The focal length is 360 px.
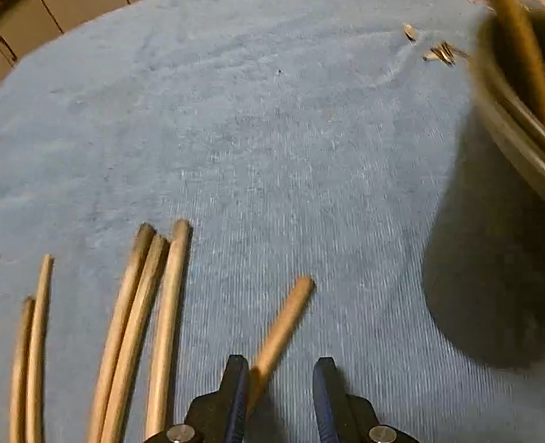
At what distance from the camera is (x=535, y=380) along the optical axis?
100 millimetres

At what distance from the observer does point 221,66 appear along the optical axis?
23.6 cm

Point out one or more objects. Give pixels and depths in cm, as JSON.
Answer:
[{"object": "black utensil cup", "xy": [534, 282], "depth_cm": 5.8}]

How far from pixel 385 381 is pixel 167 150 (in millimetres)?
164

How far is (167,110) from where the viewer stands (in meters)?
0.22

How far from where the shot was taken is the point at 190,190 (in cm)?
17.8

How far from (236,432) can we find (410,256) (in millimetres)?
97

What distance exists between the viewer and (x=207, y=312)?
0.14 m

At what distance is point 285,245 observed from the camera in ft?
0.50

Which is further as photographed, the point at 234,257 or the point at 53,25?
the point at 53,25

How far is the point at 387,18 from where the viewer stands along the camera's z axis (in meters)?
0.24

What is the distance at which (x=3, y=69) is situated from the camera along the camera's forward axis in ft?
3.07

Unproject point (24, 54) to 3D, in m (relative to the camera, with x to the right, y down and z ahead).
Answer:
(-0.949, -0.692, 1.032)

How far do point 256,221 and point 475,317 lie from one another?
0.10 meters

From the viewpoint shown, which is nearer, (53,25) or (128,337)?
(128,337)

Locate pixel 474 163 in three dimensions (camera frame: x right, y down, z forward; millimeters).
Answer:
(44, -14, 69)

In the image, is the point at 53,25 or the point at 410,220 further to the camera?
the point at 53,25

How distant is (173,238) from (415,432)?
13.1cm
